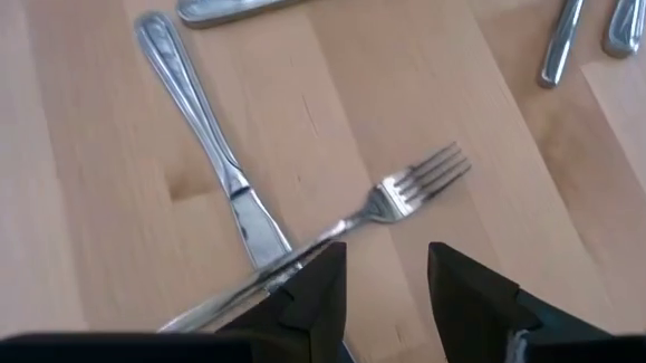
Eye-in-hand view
A curtain drawn sideways across the camera's view hides the knife at pixel x=218, y=168 sooner than the fork at pixel x=368, y=212. Was it drawn from the left or right?
(1) right
(2) left
2
To increase the gap between the knife at pixel x=218, y=168 and the fork at pixel x=368, y=212 by moving only the knife at pixel x=218, y=168, do I sweep it left or right in the image?
(1) left
(2) right
1
